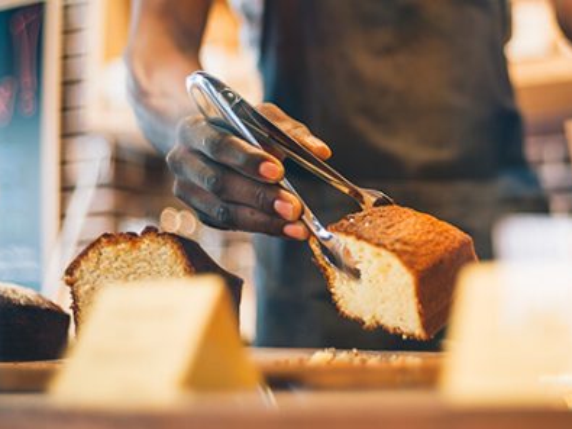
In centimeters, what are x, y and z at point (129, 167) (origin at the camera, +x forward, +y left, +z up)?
(119, 19, 6)

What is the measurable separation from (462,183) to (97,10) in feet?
1.68

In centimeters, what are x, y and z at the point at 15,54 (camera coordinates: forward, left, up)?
(124, 34, 20)

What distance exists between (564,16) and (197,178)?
471 millimetres

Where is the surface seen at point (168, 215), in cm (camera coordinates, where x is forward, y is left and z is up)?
(114, 14, 0)

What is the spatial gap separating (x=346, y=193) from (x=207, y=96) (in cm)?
20

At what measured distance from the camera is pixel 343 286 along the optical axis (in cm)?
103

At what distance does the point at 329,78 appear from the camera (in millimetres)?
1090

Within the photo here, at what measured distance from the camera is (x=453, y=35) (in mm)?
1037

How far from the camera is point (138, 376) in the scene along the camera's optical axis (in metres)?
0.67

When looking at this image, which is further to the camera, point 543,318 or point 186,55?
point 186,55

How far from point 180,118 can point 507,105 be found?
1.24ft

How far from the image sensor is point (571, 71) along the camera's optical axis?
112cm

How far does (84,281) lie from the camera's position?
1167 millimetres

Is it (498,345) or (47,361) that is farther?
(47,361)

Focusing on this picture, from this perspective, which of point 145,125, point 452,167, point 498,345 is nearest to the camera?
point 498,345

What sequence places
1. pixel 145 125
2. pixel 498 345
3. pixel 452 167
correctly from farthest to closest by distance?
pixel 145 125, pixel 452 167, pixel 498 345

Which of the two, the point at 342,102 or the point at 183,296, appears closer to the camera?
the point at 183,296

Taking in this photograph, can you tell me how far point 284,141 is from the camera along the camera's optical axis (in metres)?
1.05

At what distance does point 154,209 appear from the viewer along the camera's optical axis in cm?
115

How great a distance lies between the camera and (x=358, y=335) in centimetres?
104

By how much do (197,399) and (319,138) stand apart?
1.55 feet

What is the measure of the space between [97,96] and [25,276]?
0.78 ft
